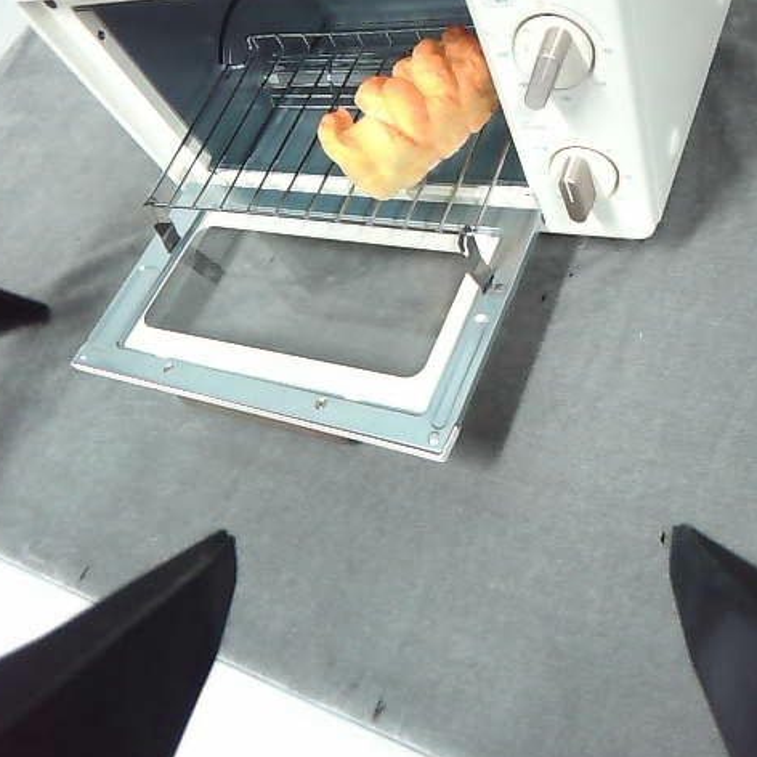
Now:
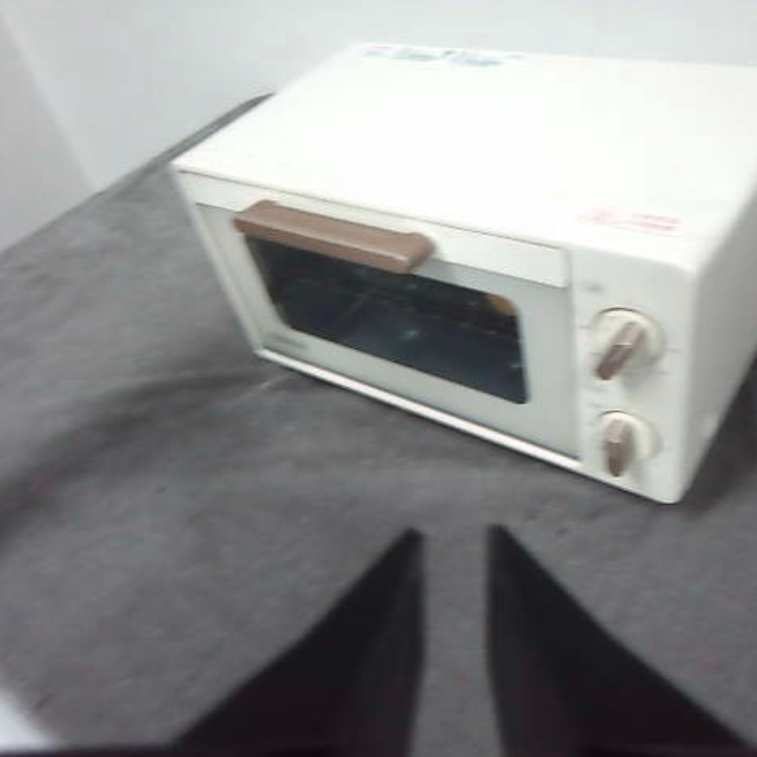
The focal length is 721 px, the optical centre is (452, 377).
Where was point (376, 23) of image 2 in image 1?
out of view
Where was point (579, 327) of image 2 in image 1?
[498, 56]
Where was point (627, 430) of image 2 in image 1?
[581, 166]
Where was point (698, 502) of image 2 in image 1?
[677, 230]
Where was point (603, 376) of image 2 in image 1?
[536, 105]
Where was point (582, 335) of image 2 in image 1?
[504, 65]
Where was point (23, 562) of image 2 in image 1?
[25, 460]
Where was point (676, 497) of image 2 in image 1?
[650, 230]
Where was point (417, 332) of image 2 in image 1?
hidden
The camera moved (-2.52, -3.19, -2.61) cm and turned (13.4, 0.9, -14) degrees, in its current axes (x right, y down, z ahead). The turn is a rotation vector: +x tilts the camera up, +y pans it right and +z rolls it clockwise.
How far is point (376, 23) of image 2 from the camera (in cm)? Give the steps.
Same point in image 1: out of view, so can't triangulate
Depth ≈ 90.4 cm
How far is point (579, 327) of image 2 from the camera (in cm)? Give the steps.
Same point in image 1: (498, 56)
Lens distortion: small
With the camera's turn undone = (498, 56) rotated by (-13.4, -0.9, 14) degrees = (535, 258)
Shift in y = 258 - 327 = -69 px
Pixels from centre = 258 - 377 = -119 px
Depth = (focal length * move down - pixels from centre * move ahead) / shift = (721 * (-3.19) - (-119) * (-2.61)) / (-69) = (-2299.99 - 310.59) / (-69) = -2610.58 / (-69) = 37.8 cm
